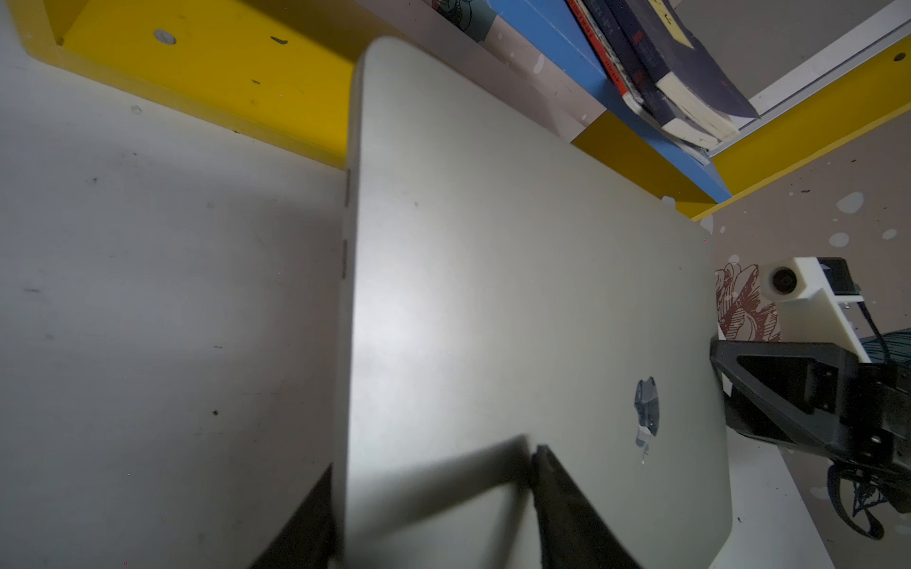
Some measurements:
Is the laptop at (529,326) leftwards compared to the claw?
Nope.
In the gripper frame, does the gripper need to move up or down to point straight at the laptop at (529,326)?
You'd move up.
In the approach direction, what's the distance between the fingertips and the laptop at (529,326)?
0.02 m in the pointing direction.
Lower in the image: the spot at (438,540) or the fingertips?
The spot at (438,540) is lower in the image.
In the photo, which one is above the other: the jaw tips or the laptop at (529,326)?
The laptop at (529,326) appears above the jaw tips in the photo.
